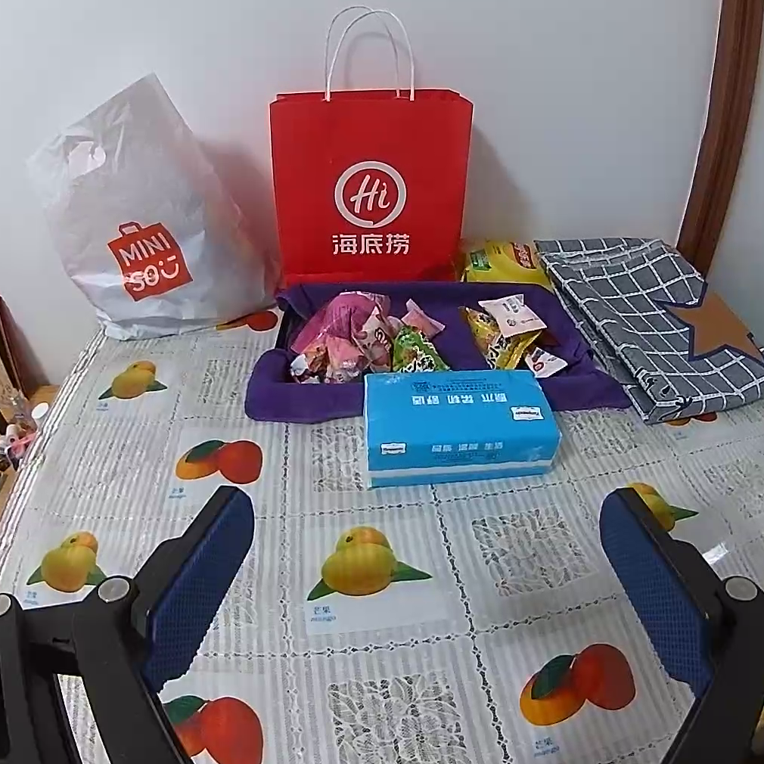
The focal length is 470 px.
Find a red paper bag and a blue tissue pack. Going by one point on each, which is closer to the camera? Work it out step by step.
Red paper bag: pixel (369, 172), depth ≈ 50.4 cm
Blue tissue pack: pixel (436, 427), depth ≈ 35.8 cm
Depths: 35.8 < 50.4
Closer: blue tissue pack
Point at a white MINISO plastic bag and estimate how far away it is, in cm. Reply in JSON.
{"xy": [142, 219], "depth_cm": 42.9}
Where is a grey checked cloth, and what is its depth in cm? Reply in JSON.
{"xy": [613, 284], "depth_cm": 63.4}
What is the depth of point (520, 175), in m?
0.650
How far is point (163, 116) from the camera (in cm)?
38.5
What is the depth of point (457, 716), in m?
0.228
